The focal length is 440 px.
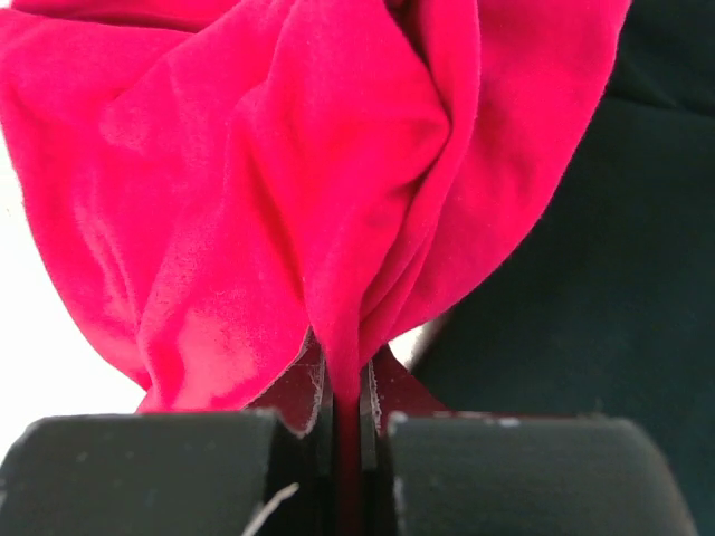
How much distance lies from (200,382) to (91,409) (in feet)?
0.466

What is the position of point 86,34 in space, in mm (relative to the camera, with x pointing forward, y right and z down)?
(170, -106, -93)

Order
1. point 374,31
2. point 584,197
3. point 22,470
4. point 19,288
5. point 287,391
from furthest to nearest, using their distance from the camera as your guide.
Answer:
point 19,288 > point 584,197 > point 374,31 > point 287,391 > point 22,470

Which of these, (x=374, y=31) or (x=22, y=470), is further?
(x=374, y=31)

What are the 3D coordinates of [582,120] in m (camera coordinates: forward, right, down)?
(0.126, 0.066, -0.043)

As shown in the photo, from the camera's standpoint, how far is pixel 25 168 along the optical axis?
17.8 centimetres

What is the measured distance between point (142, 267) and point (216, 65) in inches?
3.20

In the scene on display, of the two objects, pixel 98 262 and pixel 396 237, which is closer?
pixel 396 237

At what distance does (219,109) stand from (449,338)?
0.131 m

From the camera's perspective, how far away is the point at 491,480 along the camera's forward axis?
0.031 metres

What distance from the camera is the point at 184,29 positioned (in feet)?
0.557

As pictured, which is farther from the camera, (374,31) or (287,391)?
(374,31)

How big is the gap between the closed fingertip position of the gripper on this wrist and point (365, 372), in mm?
51

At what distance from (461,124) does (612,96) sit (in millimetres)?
92

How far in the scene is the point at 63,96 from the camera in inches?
6.76

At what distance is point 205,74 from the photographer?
0.152m

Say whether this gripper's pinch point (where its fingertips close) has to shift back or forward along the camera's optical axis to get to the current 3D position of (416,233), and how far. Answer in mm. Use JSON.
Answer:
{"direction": "back", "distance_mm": 38}

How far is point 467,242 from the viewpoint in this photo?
12.7 centimetres

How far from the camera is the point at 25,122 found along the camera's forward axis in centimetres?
17.4

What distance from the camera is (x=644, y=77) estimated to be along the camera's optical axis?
15.7cm

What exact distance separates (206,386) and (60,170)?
110 millimetres

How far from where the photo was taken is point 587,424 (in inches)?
1.30

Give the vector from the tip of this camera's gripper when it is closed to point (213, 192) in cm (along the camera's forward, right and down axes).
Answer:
(0.6, -4.8, -4.8)

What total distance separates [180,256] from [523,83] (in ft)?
0.415

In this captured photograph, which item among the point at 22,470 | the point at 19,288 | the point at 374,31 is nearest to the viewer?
the point at 22,470

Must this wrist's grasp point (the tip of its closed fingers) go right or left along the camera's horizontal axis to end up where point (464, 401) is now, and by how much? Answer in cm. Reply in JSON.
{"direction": "right", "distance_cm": 5.1}

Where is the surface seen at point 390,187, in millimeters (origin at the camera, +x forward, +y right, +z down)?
(110, 9, -21)
